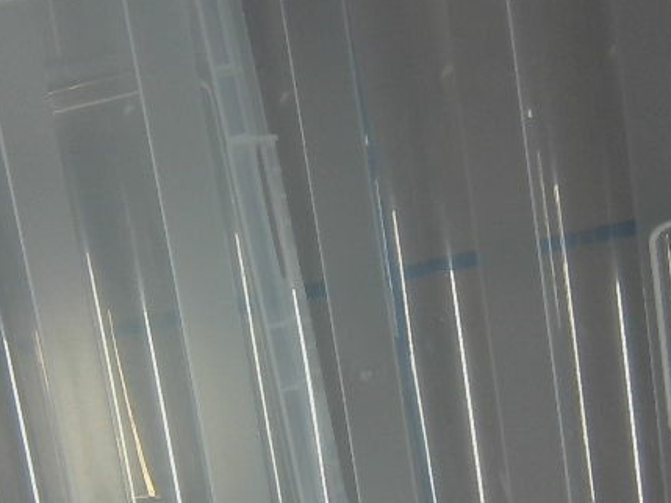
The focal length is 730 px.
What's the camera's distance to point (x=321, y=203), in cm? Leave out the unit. 46.6
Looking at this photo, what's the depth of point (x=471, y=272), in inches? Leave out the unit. 18.4
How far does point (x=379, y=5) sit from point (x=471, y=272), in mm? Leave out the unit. 176
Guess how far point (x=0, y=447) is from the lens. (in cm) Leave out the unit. 48.1
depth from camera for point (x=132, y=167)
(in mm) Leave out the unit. 461
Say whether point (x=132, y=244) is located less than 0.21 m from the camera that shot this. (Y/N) N
